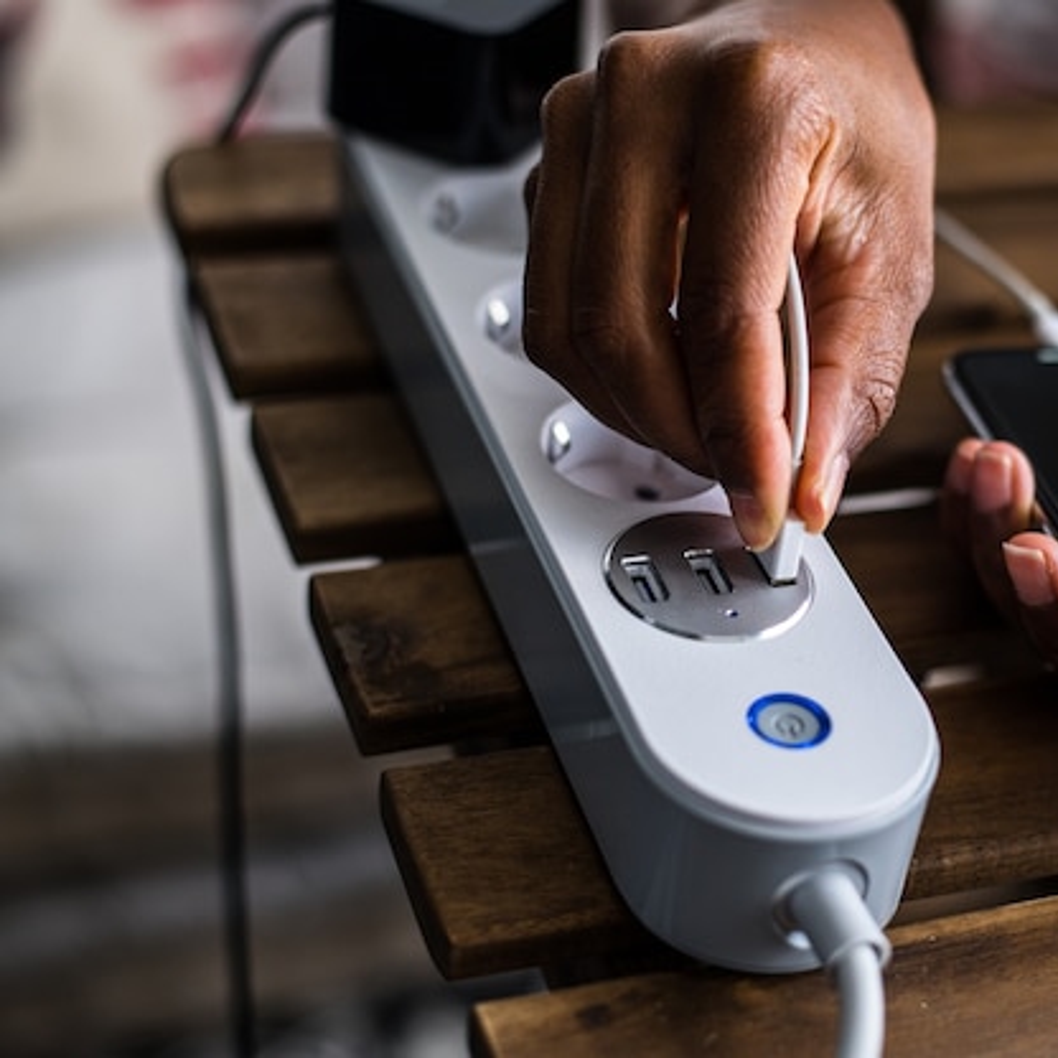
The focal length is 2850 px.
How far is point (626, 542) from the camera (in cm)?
63.4
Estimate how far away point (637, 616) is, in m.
0.610
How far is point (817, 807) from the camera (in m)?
0.568
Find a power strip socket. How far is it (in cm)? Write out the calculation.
Pixel: (639, 604)
Edge pixels: (349, 138), (876, 916)
Apparent size = √((876 − 349)² + (916 − 138)²) = 940 px
True size ≈ 20.2 cm
Depth = focal length × true size ÷ apparent size = 2850 × 20.2 ÷ 940 = 61.2 cm
